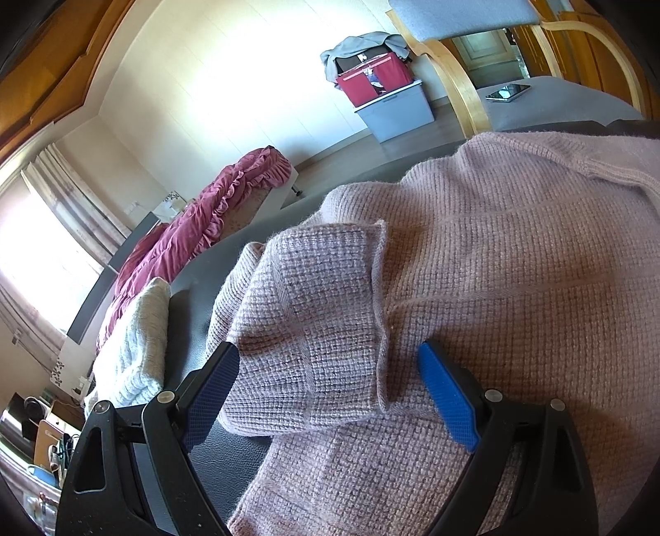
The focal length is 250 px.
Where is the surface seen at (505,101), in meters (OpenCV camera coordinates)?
(0.411, -0.399, 0.372)

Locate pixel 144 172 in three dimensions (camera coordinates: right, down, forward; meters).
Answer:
(-2.468, -1.377, 2.593)

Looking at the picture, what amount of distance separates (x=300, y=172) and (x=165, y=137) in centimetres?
179.2

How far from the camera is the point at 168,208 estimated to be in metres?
2.70

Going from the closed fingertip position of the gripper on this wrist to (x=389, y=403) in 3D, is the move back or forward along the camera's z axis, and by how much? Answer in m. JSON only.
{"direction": "back", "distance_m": 0.029}

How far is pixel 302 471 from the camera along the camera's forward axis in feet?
0.33

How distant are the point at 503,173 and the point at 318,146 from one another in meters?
2.44

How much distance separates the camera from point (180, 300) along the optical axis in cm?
41.7

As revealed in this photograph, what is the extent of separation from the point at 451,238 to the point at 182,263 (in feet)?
3.48

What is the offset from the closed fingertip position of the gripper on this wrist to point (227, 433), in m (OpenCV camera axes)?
(-0.074, 0.083, 0.022)

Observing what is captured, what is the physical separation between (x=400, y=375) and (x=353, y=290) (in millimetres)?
45

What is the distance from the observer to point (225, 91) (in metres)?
1.88

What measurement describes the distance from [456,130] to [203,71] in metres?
2.35

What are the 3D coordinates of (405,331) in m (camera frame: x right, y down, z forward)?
(0.037, 0.027, 0.114)

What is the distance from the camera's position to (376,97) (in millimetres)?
1514

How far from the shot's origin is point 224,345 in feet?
0.33

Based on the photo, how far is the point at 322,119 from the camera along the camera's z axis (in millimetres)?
2051

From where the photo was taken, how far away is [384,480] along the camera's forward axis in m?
0.08

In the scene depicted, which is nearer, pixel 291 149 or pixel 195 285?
pixel 195 285

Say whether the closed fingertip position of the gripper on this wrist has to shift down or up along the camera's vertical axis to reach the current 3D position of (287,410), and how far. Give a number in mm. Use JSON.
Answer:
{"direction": "down", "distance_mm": 31}

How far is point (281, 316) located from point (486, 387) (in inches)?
3.81

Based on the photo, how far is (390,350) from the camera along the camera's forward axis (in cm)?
11.2

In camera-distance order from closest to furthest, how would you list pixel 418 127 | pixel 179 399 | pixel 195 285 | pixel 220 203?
pixel 179 399 < pixel 195 285 < pixel 220 203 < pixel 418 127

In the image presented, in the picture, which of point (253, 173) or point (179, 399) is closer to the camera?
point (179, 399)

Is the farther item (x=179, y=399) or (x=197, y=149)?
(x=197, y=149)

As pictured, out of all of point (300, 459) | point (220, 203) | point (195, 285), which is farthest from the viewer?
point (220, 203)

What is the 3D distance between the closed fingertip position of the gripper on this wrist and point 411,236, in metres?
0.08
